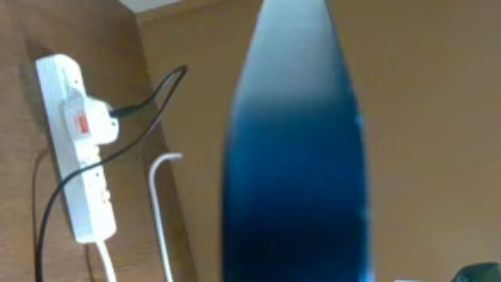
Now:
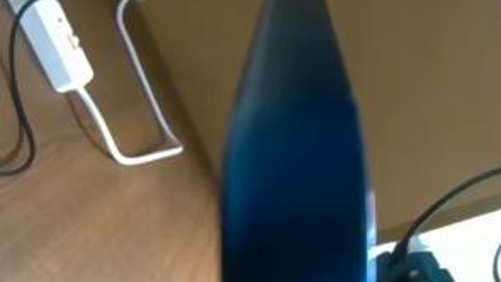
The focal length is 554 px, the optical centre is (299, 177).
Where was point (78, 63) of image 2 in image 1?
[104, 217]
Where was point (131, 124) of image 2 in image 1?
[140, 281]
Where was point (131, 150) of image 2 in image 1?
out of view
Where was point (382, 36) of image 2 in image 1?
[399, 229]
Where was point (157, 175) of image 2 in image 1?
out of view
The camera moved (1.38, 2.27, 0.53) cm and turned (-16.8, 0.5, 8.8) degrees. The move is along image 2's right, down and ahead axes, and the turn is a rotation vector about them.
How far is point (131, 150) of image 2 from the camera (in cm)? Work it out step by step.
Match in image 1: out of view, so can't triangulate
Estimated depth ≈ 71.0 cm
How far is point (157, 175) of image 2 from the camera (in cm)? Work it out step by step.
Match in image 1: out of view, so can't triangulate
Estimated depth ≈ 76.2 cm
